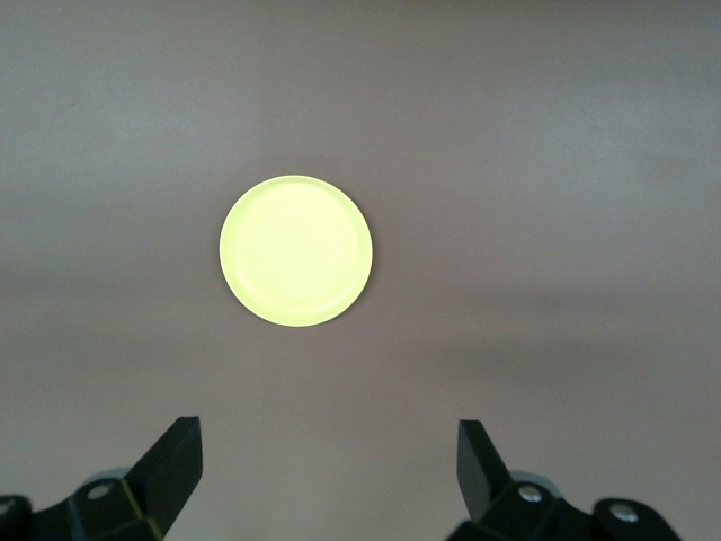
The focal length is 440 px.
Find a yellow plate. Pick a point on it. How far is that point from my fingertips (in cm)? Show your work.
Where the fingertips would meet: at (334, 431), depth ~ 16.4 cm
Yellow plate: at (296, 247), depth ~ 54.1 cm
Ahead = object depth - fingertip depth = 54.1 - 16.4 = 37.7 cm
Right of the fingertips ~ -7.2 cm
Down from the fingertips ~ -9.1 cm
Straight-line distance = sqrt(ahead**2 + right**2 + down**2) = sqrt(37.7**2 + (-7.2)**2 + (-9.1)**2) = 39.4 cm
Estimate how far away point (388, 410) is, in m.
0.59
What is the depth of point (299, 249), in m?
0.54
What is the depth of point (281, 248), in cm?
54.0
